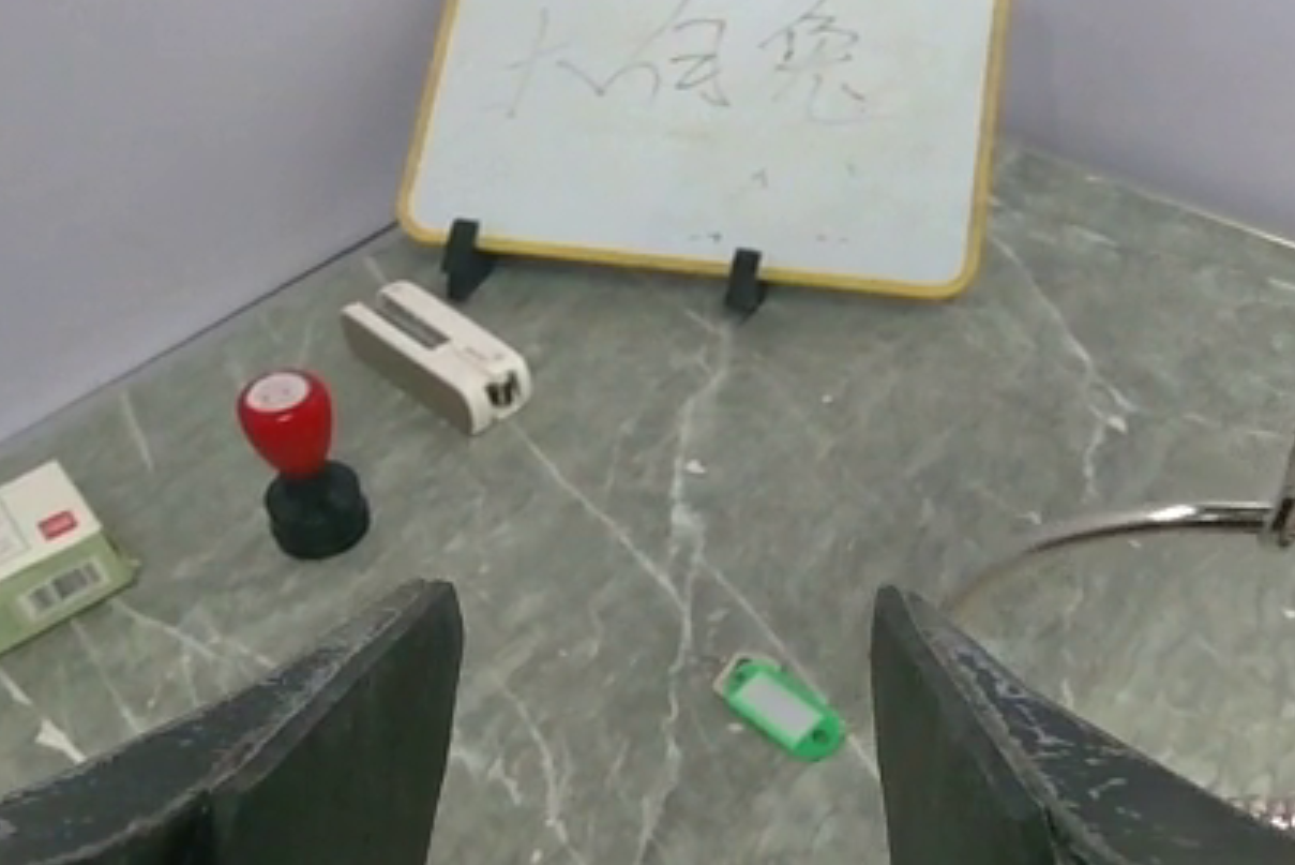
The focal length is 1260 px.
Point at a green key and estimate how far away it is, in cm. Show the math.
Location: (782, 709)
Opposite edges: (725, 666), (837, 746)
Apparent span = √((837 - 725)² + (746 - 666)²) = 138 px
True span ≈ 5.2 cm
Depth = focal length × true span / apparent span = 1260 × 5.2 / 138 = 47.5 cm
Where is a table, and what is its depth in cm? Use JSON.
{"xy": [653, 493], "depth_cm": 54.9}
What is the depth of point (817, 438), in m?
0.572
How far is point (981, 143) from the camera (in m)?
0.636
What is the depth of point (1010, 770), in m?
0.090
